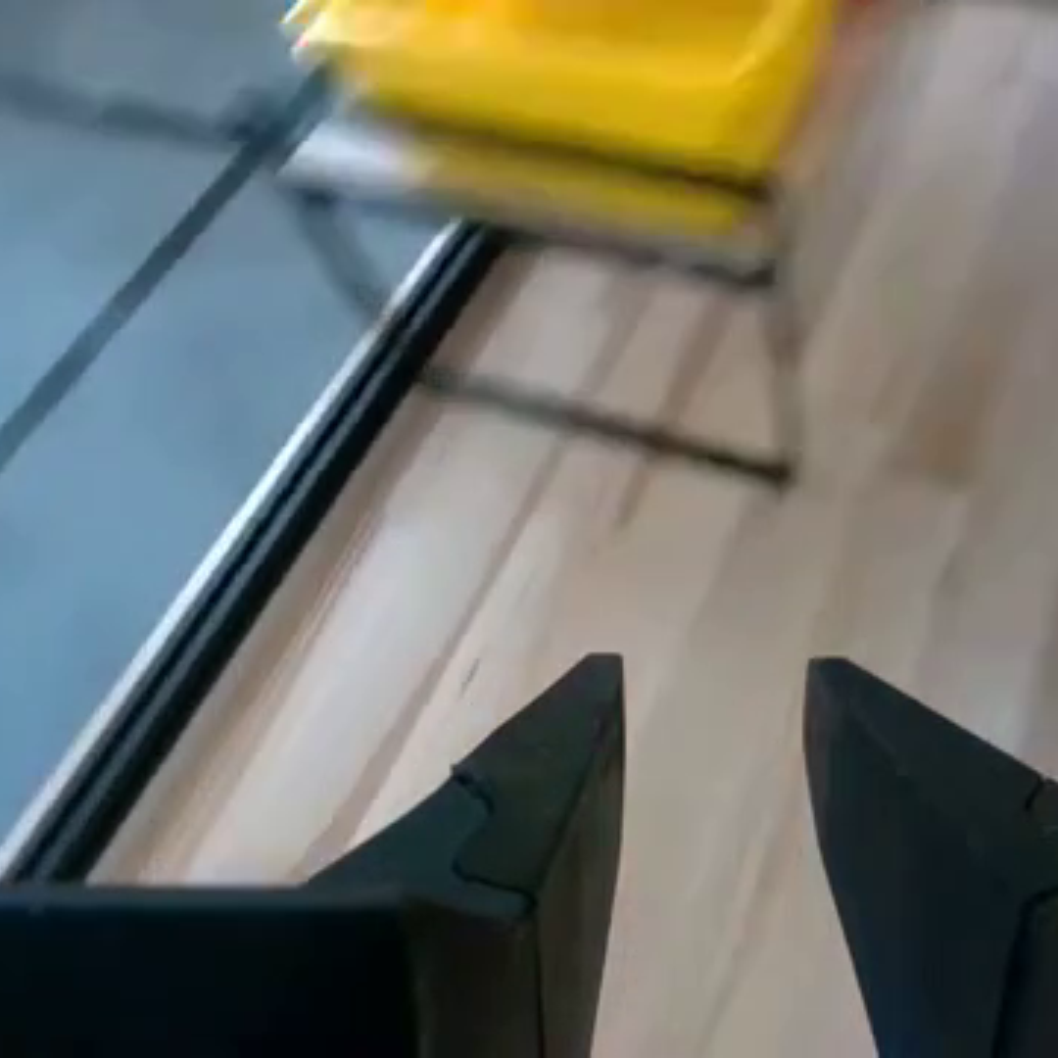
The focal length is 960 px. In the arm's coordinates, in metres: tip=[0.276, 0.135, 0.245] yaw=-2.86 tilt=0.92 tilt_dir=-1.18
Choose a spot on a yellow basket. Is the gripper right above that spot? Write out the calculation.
Yellow basket: pixel (653, 77)
Spot straight below the gripper: (791, 993)
Gap right in the picture: about -0.015 m
Gap up in the picture: about 0.210 m
Picture right, in the arm's axes = (cos(yaw), sin(yaw)) = (cos(-2.86), sin(-2.86)) = (-0.961, -0.278)
Picture up, in the arm's axes = (-sin(yaw), cos(yaw)) = (0.278, -0.961)
Move = gap right * picture right + gap up * picture up = -0.015 * (-0.961, -0.278) + 0.210 * (0.278, -0.961) = (0.073, -0.198) m
Target = tip + move = (0.276, 0.135) + (0.073, -0.198) = (0.349, -0.063) m
Distance to move = sqrt(0.073^2 + (-0.198)^2) = 0.211 m
Lined up (within 0.02 m)? 0.211 >= 0.02, so no
